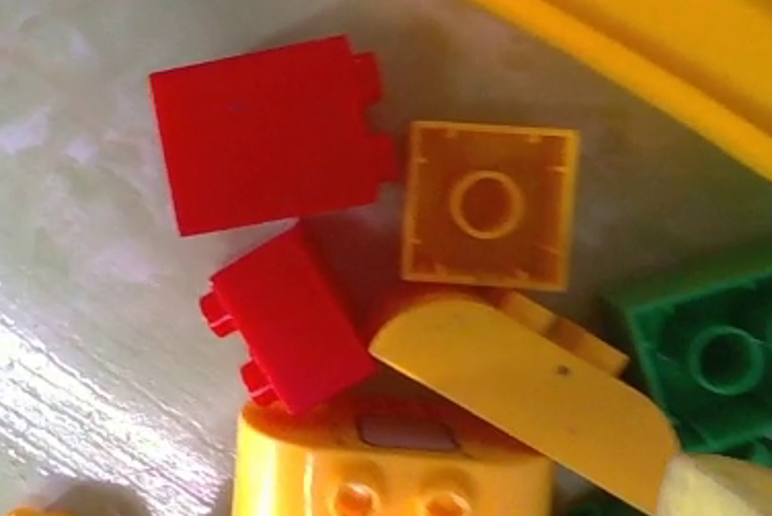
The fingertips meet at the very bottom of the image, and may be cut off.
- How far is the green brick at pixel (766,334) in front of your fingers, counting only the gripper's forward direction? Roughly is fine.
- Approx. 2 inches.
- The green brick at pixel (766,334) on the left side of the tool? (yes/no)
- No.
